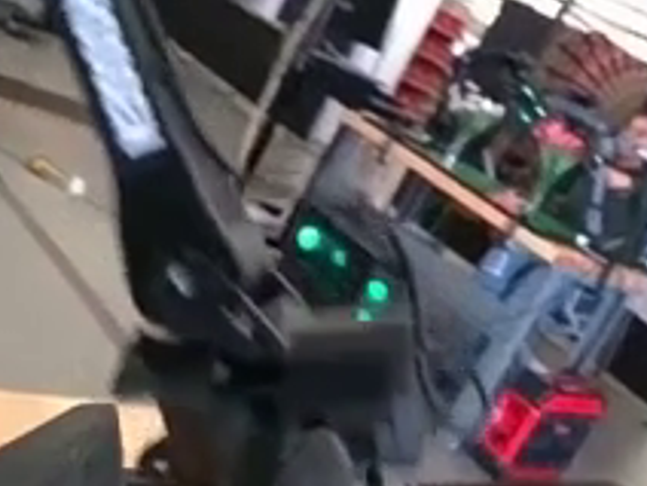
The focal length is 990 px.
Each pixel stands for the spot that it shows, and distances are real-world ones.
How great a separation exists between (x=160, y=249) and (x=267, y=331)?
62mm

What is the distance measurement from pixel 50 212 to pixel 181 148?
11.129ft

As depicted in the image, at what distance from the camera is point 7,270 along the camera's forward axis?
3097 mm

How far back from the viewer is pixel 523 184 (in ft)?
12.373

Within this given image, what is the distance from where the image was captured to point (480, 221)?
3.698 m

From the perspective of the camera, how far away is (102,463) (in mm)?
99

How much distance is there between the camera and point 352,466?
0.502m

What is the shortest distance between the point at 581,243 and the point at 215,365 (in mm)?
3316

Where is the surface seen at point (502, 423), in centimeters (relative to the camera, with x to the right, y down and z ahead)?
(65.1, 65.8, 359.4)

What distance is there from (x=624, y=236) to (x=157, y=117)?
3.512 metres

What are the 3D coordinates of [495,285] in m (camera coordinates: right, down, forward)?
(0.624, 0.157, 3.590)

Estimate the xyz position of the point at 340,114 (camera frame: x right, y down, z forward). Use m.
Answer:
(0.070, -0.520, 4.092)

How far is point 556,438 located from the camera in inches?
145.49

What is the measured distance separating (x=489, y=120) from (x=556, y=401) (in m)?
1.111

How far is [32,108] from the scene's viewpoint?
474.0 cm

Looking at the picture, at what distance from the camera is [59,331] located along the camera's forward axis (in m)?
2.894

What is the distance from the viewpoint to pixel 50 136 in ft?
14.938
